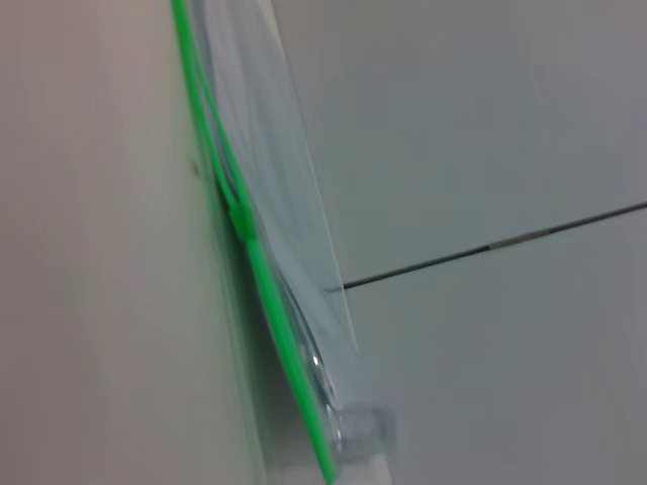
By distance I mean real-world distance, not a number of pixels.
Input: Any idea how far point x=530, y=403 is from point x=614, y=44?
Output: ~27.7 centimetres
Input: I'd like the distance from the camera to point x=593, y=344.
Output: ~43.3 centimetres
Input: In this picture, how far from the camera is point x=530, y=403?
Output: ~43.9 centimetres
